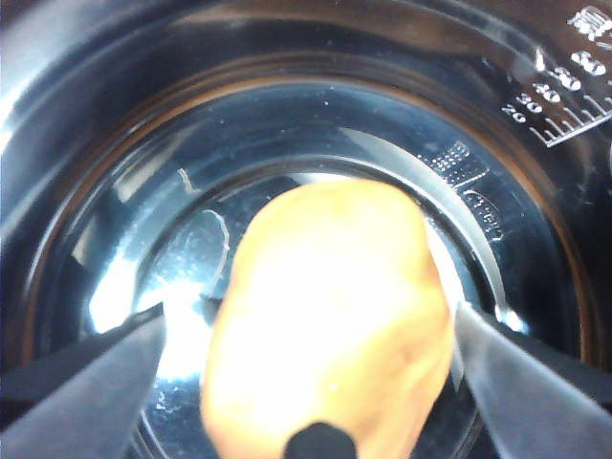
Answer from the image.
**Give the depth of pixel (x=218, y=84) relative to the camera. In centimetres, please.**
Approx. 14 cm.

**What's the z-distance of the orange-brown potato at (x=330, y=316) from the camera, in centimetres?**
Approx. 9 cm.

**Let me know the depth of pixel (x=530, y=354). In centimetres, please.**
Approx. 10 cm.

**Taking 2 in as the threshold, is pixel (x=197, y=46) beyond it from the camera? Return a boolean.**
True

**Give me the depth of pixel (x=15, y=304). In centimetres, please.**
Approx. 14 cm.

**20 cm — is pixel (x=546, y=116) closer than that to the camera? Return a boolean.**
True

